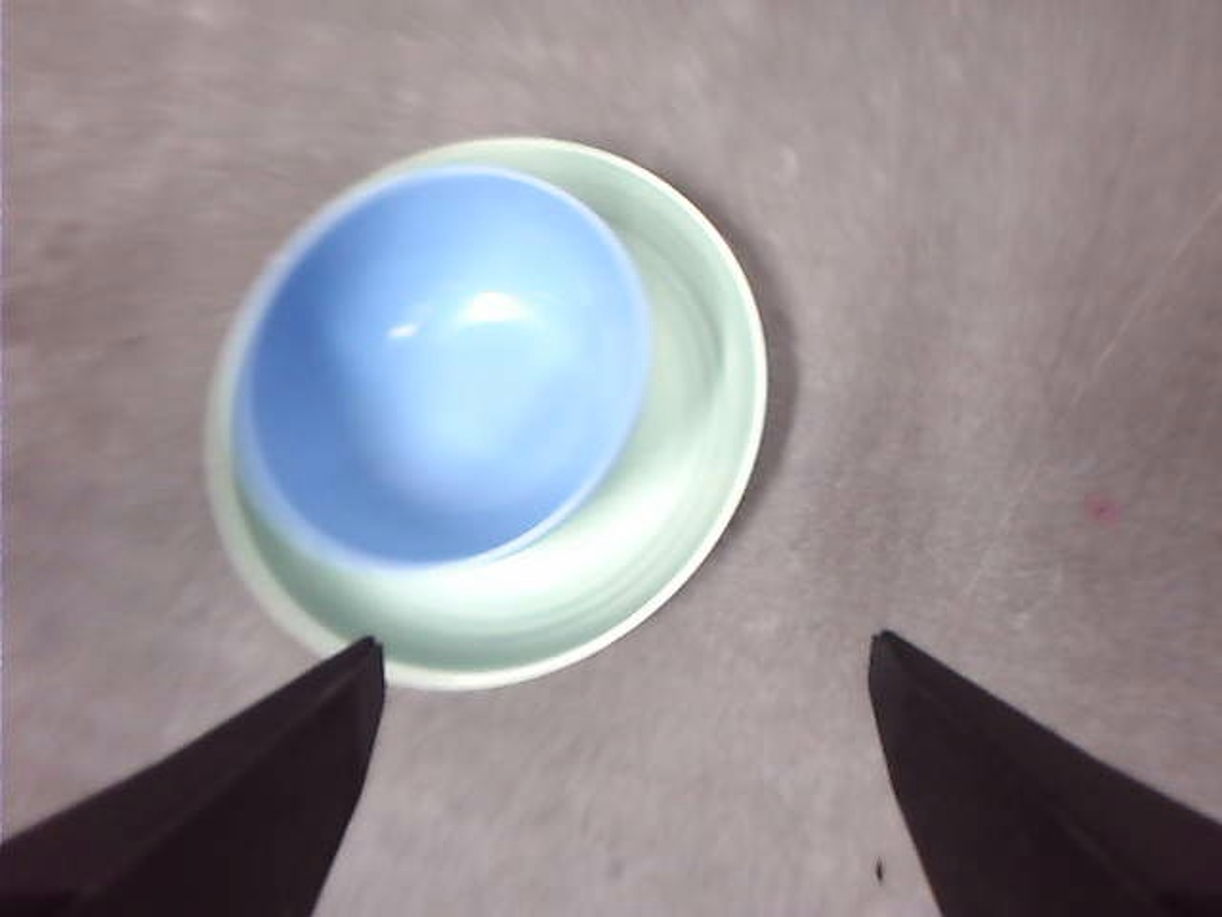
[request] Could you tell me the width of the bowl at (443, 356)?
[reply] 137 millimeters
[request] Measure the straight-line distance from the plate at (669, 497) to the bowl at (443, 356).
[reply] 106 millimeters
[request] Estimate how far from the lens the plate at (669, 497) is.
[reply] 301 millimeters
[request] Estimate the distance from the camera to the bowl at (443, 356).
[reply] 334 millimeters
